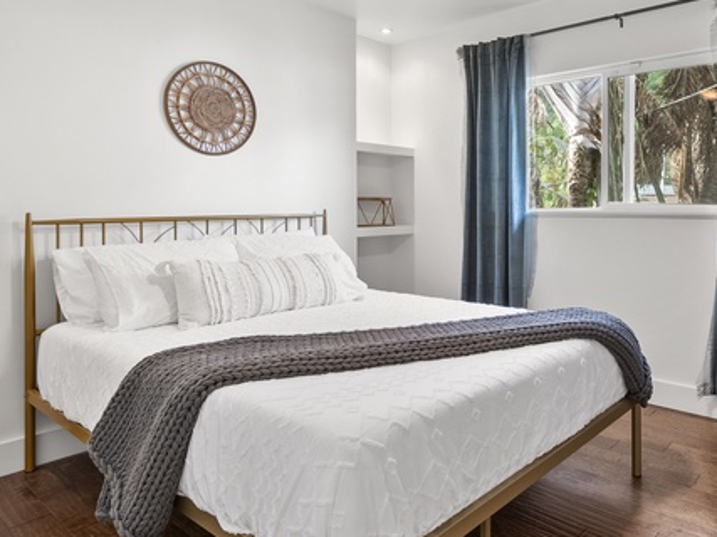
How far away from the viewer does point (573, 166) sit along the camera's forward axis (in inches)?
152

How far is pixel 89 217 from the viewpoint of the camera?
3.33 metres

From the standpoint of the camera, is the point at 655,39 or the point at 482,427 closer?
the point at 482,427

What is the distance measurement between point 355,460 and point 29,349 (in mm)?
2280

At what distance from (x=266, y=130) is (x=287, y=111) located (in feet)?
0.71

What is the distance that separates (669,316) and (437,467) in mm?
2388

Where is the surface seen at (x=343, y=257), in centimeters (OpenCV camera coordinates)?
(-5, -9, 369)

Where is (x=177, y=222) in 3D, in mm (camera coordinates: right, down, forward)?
(-978, -289, 3637)

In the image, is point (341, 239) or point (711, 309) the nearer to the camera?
point (711, 309)

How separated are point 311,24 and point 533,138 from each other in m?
1.74

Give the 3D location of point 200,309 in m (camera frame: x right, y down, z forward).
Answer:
(-0.67, 0.16, 2.92)

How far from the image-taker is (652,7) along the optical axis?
3.21 m

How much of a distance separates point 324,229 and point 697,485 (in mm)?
2765

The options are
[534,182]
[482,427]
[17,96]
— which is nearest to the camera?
[482,427]

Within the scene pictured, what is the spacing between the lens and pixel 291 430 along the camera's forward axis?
1.65 metres

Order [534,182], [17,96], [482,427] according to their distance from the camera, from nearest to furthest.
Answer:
1. [482,427]
2. [17,96]
3. [534,182]

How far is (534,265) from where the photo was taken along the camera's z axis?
4.06 meters

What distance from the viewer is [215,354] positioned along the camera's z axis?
2255 millimetres

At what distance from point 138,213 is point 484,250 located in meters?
2.19

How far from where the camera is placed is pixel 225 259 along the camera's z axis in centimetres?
339

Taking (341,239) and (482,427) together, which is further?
(341,239)

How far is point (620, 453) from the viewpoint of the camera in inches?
116

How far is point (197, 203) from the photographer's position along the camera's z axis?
3.72 m
